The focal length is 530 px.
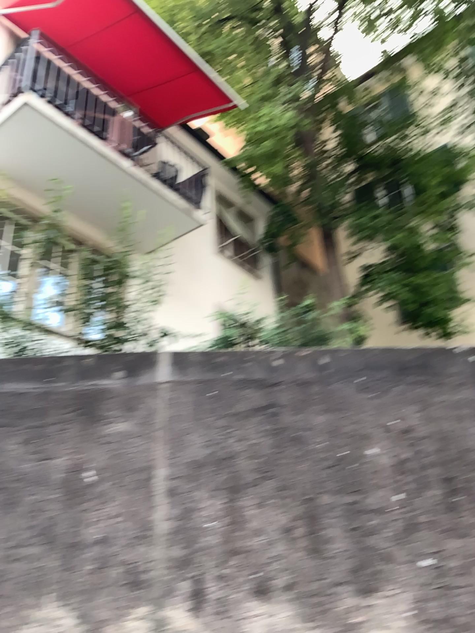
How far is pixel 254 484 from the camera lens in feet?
6.89

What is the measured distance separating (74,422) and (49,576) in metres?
0.56

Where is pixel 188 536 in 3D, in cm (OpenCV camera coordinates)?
(-19, 83, 198)

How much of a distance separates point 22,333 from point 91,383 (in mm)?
2438

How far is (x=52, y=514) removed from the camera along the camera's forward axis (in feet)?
6.54

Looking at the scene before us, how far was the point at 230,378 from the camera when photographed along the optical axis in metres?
2.30

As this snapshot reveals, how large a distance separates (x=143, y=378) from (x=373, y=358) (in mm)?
1029

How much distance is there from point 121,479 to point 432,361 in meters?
1.45

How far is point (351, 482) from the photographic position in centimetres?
214

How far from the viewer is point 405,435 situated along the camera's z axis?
7.40 feet

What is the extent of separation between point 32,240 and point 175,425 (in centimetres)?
323

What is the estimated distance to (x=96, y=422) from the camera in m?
2.17

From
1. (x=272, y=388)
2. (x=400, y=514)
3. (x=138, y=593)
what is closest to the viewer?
(x=138, y=593)

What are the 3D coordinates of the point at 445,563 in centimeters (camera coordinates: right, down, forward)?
(78, 94, 201)

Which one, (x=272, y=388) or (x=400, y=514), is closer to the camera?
(x=400, y=514)

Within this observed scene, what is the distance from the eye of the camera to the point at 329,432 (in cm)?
223

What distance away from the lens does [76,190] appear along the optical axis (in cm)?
491

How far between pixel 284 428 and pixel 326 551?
1.63ft

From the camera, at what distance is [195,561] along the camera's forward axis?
76.4 inches

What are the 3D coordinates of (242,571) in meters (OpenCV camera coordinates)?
(0.01, 0.93, 1.94)

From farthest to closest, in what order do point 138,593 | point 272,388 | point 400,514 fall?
1. point 272,388
2. point 400,514
3. point 138,593

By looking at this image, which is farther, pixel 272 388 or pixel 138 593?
pixel 272 388

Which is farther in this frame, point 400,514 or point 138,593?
point 400,514
